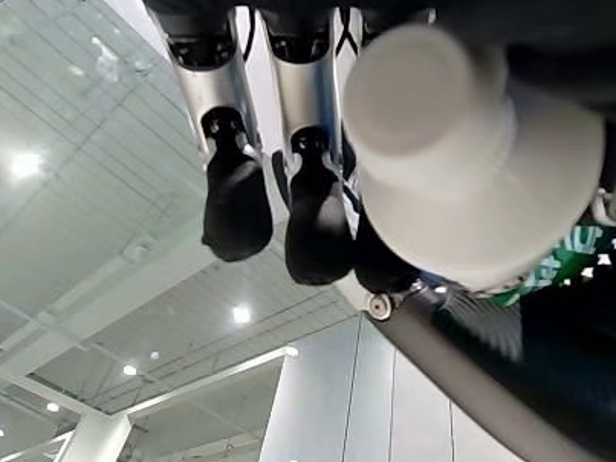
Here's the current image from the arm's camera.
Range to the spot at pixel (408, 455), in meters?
1.628m

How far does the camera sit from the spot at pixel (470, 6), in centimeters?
5.6cm

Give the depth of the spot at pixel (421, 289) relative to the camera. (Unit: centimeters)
17.5cm

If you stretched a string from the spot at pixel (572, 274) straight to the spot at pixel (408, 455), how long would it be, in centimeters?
164.6cm

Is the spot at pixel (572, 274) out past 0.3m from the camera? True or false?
false

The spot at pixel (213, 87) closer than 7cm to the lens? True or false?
false

